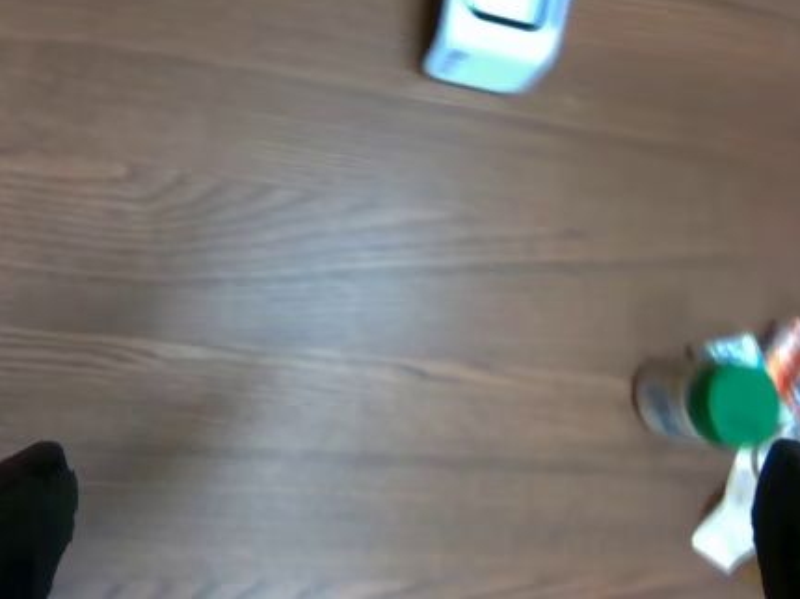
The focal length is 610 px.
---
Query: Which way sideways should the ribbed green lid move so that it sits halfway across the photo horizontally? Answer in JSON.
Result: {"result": "left"}
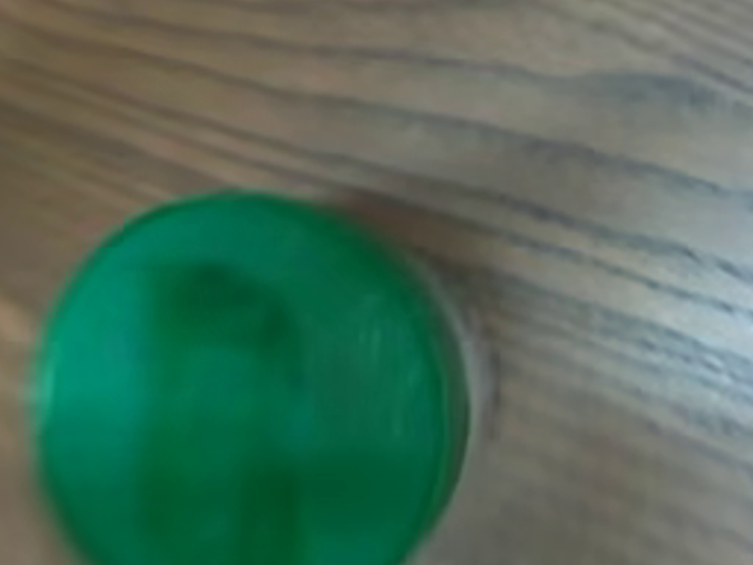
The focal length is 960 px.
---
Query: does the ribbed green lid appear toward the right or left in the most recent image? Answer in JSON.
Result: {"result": "left"}
